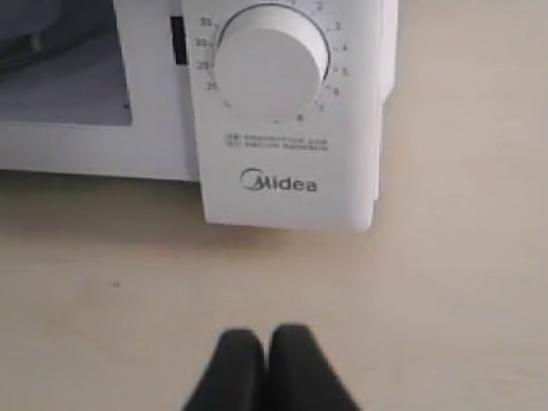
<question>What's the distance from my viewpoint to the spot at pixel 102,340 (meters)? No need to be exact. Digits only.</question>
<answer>0.37</answer>
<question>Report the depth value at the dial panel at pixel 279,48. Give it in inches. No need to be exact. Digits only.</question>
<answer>13</answer>
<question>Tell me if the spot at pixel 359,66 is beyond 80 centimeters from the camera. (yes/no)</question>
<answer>no</answer>
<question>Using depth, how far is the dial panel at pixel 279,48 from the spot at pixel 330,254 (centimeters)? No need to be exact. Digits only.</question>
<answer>13</answer>
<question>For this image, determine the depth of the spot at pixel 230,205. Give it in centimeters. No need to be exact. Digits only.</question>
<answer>39</answer>
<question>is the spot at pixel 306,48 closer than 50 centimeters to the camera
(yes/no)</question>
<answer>yes</answer>
